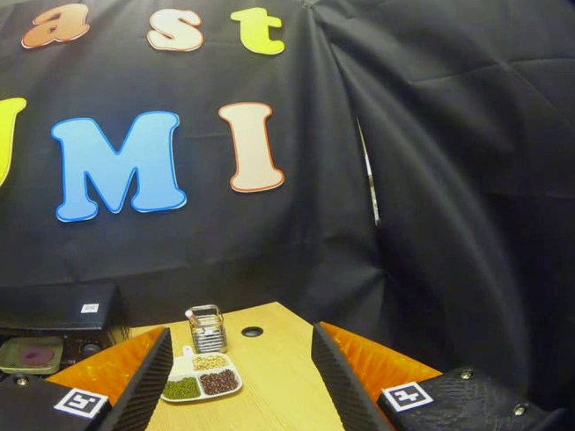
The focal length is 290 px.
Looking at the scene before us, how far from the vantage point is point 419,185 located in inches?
29.26

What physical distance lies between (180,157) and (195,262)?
29.2cm

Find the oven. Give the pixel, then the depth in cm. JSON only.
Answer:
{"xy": [40, 316], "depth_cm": 28.7}

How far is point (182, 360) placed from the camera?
0.46m

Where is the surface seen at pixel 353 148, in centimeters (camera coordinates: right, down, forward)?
(21.7, -24.0, 86.4)

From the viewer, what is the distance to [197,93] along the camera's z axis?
0.64 metres

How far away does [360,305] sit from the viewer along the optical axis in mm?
881

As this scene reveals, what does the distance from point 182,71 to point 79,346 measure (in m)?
0.74

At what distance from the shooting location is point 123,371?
8.3cm

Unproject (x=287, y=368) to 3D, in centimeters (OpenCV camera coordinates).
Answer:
(1.3, 31.9, 44.9)

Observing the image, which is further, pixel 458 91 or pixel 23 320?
pixel 458 91

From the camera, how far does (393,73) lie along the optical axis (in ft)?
2.38

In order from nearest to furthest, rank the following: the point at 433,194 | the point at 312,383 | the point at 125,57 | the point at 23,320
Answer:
the point at 23,320, the point at 312,383, the point at 125,57, the point at 433,194

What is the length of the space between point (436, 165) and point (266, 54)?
621 millimetres

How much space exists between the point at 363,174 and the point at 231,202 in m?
0.44

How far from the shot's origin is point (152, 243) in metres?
0.59

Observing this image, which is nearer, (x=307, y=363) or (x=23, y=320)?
(x=23, y=320)

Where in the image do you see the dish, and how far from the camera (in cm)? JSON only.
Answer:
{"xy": [199, 381], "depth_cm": 39.4}

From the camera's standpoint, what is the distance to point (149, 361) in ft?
0.32
